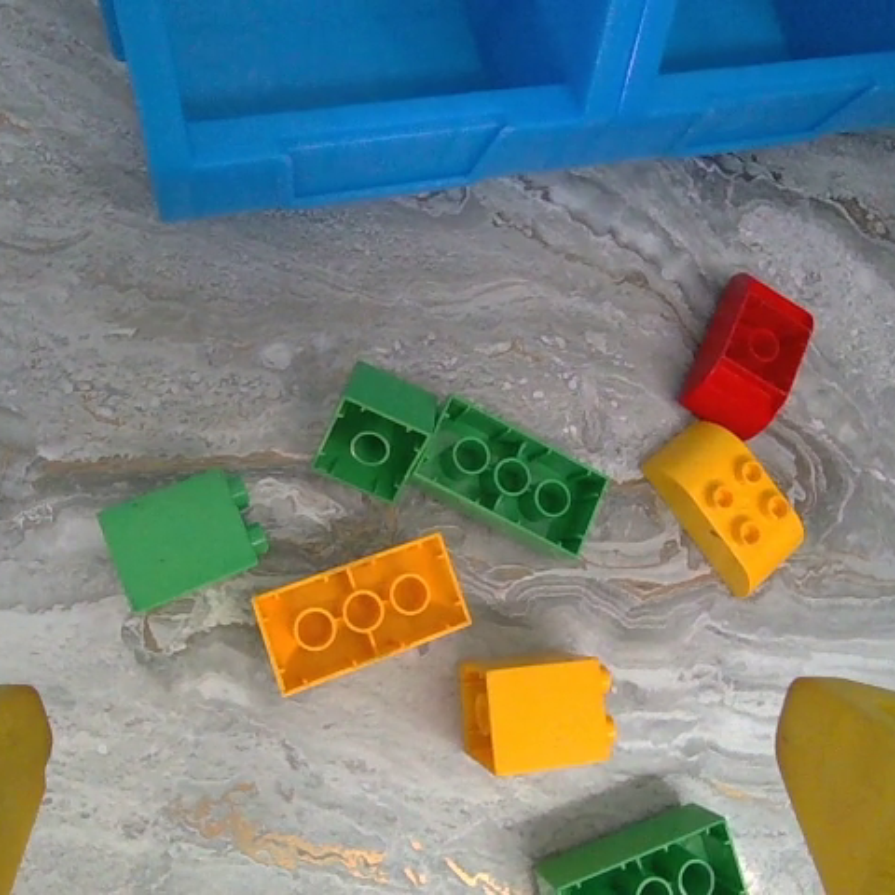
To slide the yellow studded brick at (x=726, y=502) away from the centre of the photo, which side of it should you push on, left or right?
left
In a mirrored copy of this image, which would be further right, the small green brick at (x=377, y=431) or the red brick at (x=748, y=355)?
the small green brick
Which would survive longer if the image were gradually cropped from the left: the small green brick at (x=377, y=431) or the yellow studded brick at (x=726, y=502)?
the yellow studded brick
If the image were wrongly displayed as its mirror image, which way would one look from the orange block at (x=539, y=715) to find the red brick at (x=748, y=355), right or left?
left
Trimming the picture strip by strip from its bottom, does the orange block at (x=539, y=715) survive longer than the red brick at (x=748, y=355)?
no
